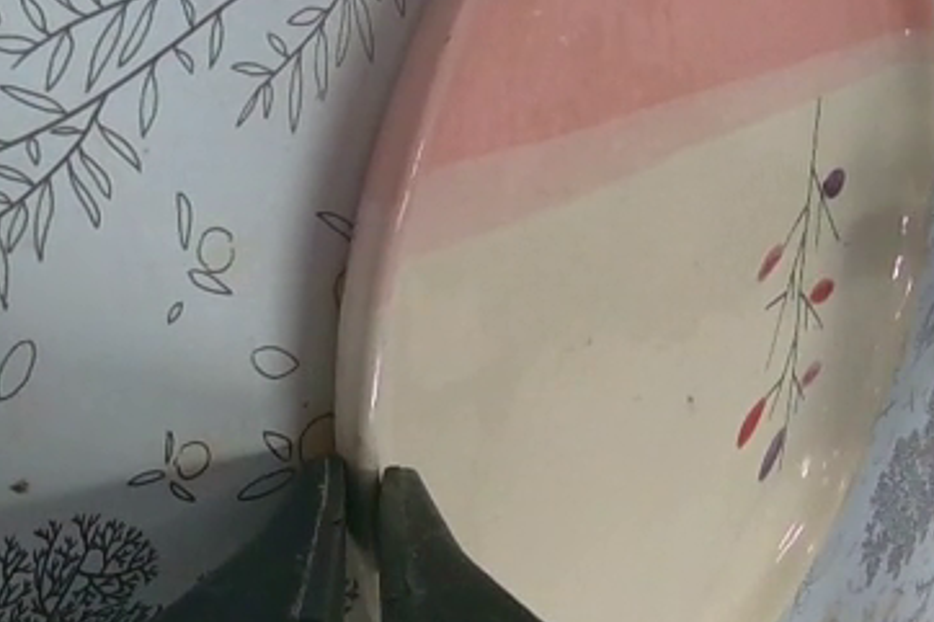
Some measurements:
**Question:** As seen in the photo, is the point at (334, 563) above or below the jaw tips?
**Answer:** below

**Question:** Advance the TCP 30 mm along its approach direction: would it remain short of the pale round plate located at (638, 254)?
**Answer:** yes

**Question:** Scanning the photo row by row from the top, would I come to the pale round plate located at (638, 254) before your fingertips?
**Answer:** yes

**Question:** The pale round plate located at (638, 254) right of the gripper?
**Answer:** yes

